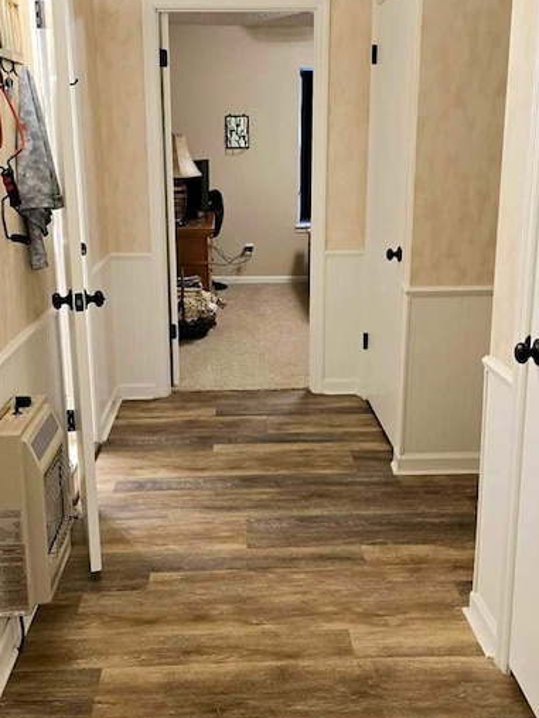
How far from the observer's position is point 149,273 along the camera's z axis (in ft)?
14.1

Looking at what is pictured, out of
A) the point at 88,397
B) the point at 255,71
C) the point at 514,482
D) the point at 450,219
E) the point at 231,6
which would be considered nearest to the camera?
the point at 514,482

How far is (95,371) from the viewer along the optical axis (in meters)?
3.83

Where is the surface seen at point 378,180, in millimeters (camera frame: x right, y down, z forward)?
(555, -911, 3917)

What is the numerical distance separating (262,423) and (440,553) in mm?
1460

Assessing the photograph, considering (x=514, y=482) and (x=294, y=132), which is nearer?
(x=514, y=482)

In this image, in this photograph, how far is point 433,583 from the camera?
2679mm

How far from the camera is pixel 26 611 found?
2234mm

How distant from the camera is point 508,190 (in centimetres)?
214

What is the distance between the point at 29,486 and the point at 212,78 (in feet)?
19.5

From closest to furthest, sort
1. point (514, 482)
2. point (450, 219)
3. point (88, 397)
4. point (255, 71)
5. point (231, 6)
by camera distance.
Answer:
point (514, 482) → point (88, 397) → point (450, 219) → point (231, 6) → point (255, 71)

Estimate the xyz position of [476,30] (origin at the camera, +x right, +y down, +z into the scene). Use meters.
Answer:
(0.84, -1.34, 3.10)

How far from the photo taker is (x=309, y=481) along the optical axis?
11.3 ft

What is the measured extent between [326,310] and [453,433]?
120 centimetres

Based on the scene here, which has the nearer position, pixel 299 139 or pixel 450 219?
pixel 450 219

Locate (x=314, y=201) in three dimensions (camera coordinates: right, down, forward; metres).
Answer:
(0.25, -0.87, 4.25)

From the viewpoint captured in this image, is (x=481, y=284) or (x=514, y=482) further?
(x=481, y=284)

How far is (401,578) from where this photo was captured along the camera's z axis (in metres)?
2.71

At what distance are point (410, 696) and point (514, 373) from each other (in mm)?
926

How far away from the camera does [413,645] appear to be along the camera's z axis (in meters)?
2.36

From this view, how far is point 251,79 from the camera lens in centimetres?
735

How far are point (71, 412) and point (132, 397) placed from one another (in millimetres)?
1274

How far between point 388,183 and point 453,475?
1413 millimetres
